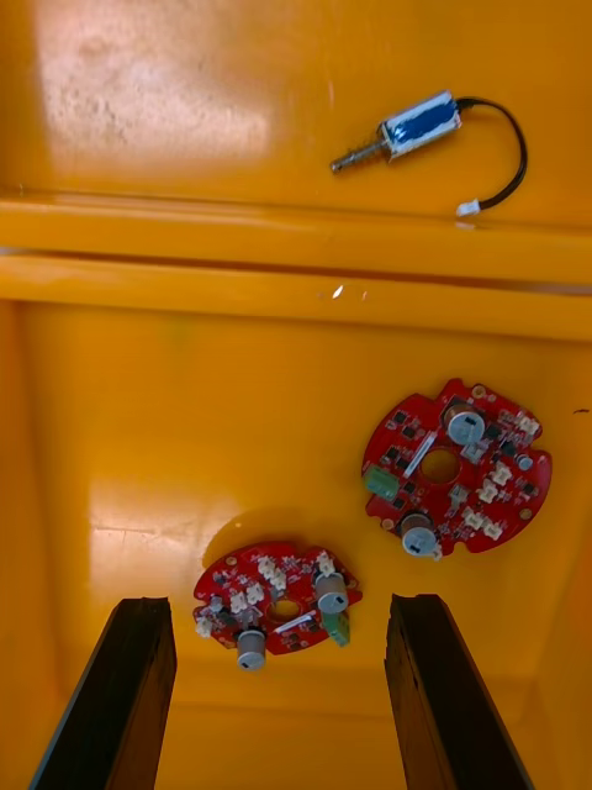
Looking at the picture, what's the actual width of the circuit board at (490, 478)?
92 mm
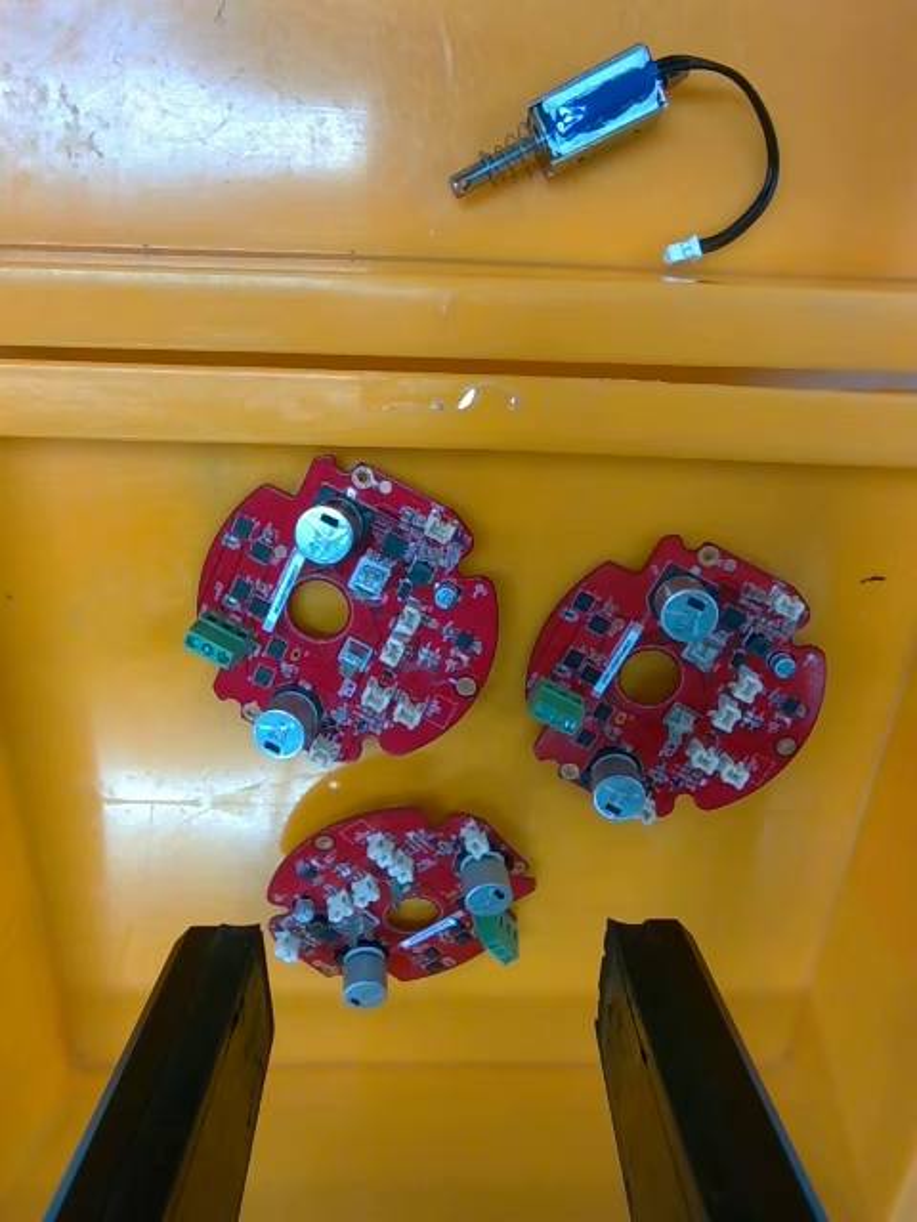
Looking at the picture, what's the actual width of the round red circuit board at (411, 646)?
90 mm
